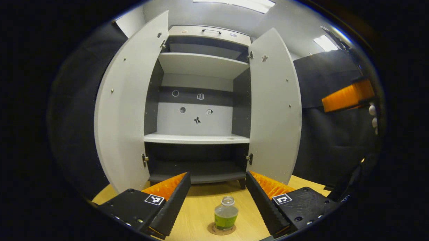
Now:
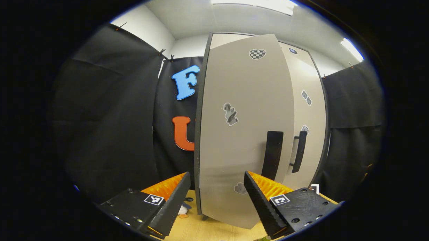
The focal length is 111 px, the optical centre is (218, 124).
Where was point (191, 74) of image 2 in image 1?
hidden
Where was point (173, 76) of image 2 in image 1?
hidden
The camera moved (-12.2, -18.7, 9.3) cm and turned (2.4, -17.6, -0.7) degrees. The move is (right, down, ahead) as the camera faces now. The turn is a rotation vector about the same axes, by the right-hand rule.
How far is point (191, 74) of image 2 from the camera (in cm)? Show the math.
Match in image 1: hidden, so can't triangulate
Depth ~ 86.8 cm
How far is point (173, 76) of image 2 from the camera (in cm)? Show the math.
Match in image 1: hidden, so can't triangulate
Depth ~ 87.5 cm
